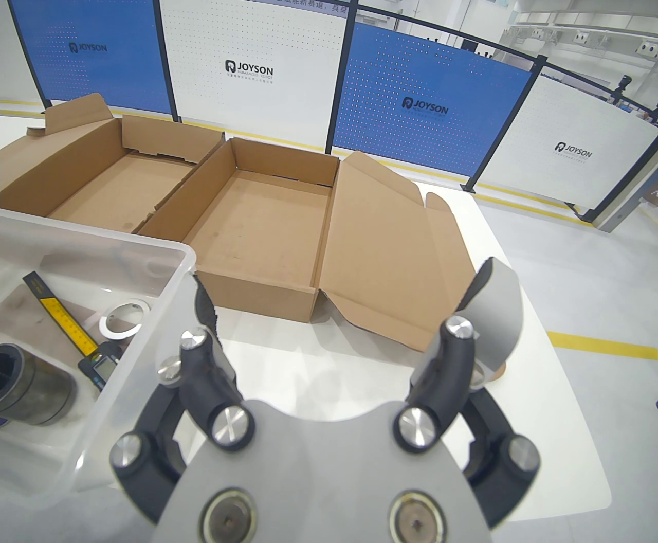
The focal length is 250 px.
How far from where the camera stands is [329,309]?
0.320 metres

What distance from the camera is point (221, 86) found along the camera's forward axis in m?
2.061

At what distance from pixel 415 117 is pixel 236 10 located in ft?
5.254

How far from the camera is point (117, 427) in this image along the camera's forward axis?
14.4 cm

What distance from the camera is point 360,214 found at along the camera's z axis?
0.376 metres

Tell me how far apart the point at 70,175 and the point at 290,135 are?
2.195 meters

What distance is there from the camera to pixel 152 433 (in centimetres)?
6.7

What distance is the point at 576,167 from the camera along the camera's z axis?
2.130 meters

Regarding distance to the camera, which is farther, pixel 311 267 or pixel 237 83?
pixel 237 83

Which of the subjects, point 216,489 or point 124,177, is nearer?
point 216,489

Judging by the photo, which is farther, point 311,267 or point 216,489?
point 311,267

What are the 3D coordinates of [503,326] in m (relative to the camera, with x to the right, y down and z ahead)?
(0.051, 0.019, 0.071)

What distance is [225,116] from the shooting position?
2.239m

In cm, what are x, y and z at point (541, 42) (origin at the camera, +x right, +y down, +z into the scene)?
(219.8, -224.6, 227.0)

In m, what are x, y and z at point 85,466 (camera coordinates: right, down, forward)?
(-0.134, 0.114, 0.119)

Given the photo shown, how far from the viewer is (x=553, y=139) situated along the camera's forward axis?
199.7cm

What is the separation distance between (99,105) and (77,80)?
113.58 inches

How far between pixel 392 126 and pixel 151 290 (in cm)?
236.1

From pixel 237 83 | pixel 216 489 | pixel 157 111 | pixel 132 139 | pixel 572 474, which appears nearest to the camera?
pixel 216 489

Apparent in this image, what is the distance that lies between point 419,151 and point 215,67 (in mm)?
1916

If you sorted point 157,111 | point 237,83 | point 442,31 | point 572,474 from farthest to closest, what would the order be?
1. point 157,111
2. point 237,83
3. point 442,31
4. point 572,474

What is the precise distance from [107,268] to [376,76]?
89.95 inches

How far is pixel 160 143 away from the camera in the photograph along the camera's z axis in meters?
0.468
